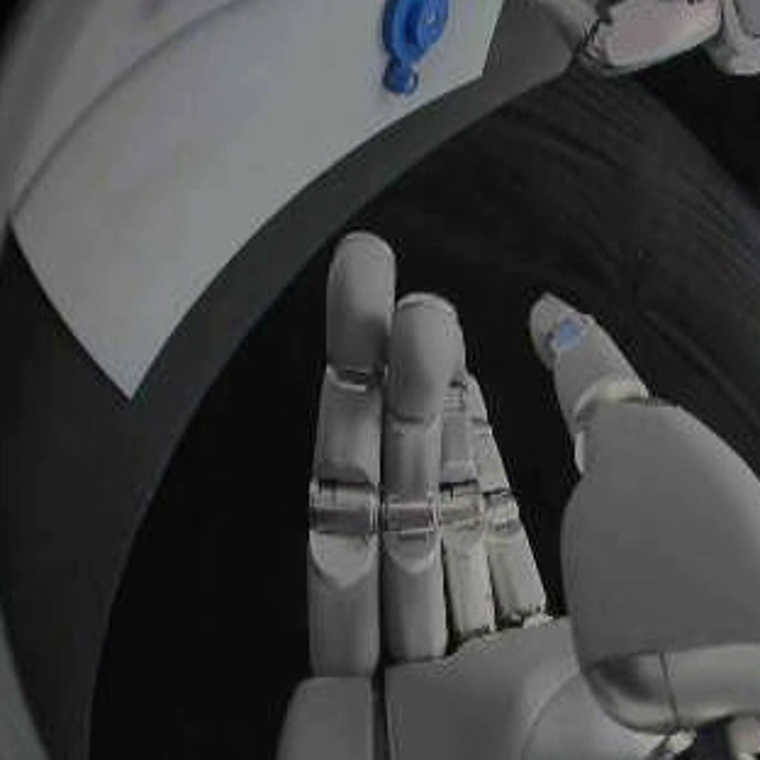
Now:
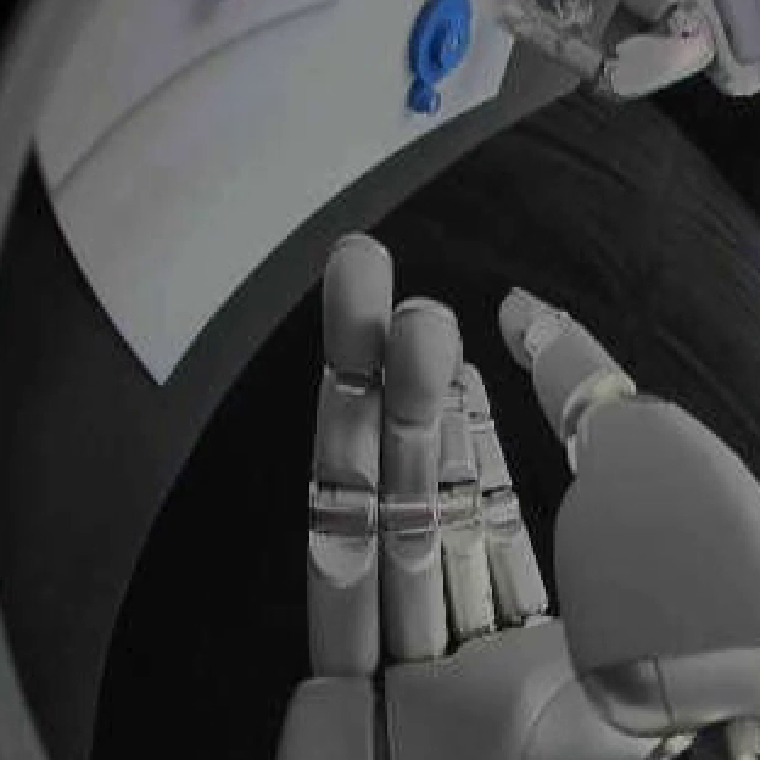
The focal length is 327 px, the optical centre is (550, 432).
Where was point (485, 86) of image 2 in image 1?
[467, 65]
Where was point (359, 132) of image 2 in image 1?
[330, 117]
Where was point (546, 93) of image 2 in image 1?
[534, 76]
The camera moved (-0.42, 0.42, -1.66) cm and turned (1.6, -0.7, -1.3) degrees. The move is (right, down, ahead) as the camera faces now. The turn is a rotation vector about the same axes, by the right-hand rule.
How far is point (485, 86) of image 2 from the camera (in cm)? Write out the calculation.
Match in image 1: (467, 65)
Lens distortion: too large to triangulate
Depth ≈ 27.6 cm
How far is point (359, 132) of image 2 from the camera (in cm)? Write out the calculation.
Match in image 1: (330, 117)
Lens distortion: too large to triangulate
Depth ≈ 16.7 cm
